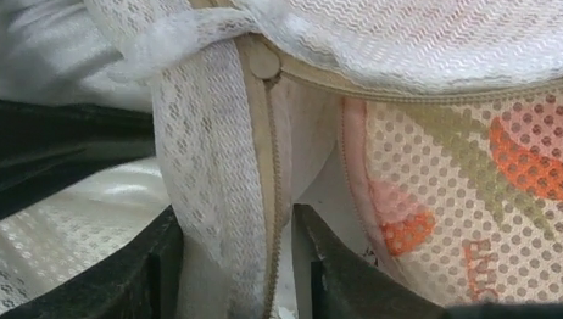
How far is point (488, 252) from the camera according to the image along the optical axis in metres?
0.13

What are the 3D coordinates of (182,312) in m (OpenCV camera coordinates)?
(-0.025, 0.039, 0.133)

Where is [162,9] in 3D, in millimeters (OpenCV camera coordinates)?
(-28, -36, 124)

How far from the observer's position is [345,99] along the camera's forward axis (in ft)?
0.45

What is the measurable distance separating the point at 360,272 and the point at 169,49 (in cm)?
6.4

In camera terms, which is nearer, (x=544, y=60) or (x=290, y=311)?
(x=544, y=60)

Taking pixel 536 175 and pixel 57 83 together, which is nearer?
pixel 536 175

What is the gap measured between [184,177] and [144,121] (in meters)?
0.03

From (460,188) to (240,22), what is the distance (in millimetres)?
67

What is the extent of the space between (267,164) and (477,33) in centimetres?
5.4

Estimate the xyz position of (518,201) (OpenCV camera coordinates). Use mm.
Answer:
(57, 10, 129)

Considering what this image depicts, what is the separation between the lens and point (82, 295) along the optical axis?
0.08 m

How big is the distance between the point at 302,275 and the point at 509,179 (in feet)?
0.18

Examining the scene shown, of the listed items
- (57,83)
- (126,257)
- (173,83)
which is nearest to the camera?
(126,257)

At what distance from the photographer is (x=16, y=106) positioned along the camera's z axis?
119 mm

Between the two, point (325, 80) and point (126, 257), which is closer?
point (126, 257)

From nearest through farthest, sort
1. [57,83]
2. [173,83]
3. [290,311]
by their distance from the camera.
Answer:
[173,83], [57,83], [290,311]

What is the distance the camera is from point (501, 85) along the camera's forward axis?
0.364 feet

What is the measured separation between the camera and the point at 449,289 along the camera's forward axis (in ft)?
0.44

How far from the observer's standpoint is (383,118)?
0.13 m

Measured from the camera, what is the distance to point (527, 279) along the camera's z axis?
129mm

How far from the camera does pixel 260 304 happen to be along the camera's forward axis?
127 millimetres

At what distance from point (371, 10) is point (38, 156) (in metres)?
0.09
